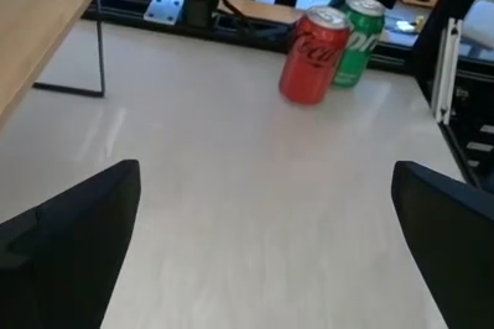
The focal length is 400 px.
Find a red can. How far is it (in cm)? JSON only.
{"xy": [321, 32], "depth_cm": 46.3}
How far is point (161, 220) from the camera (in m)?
0.38
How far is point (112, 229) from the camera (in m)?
0.09
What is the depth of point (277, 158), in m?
0.46
